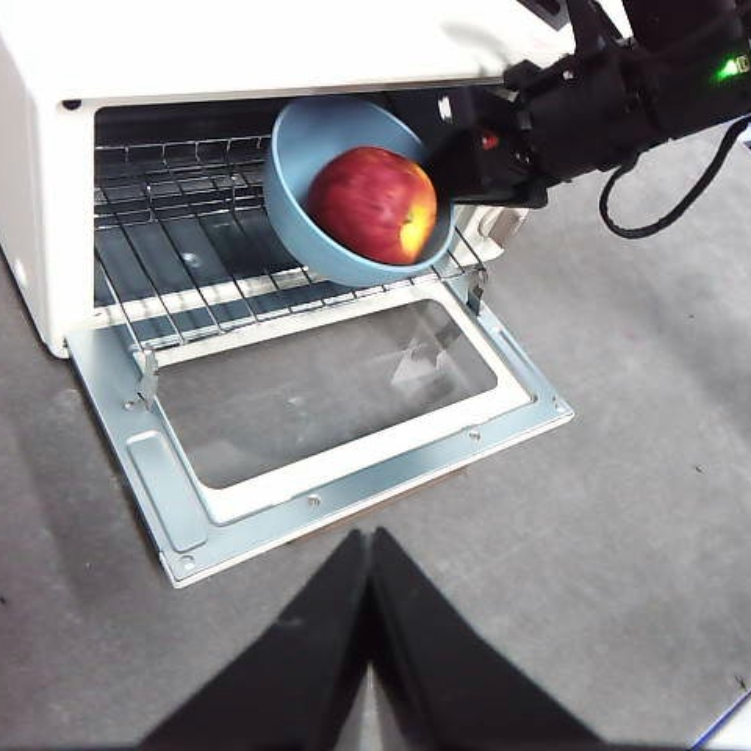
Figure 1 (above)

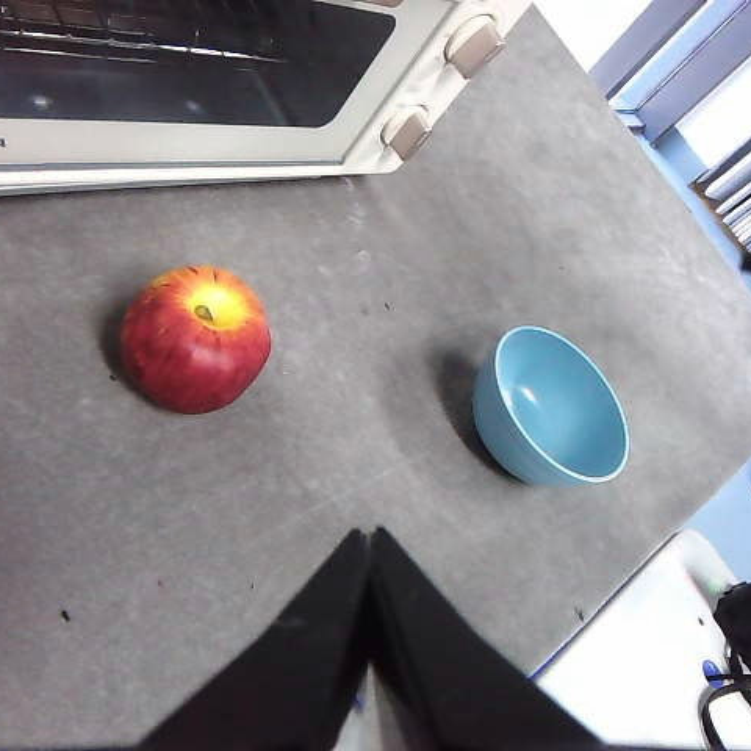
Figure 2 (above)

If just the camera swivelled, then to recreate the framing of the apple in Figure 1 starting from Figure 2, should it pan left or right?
left
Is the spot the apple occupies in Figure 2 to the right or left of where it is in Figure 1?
left
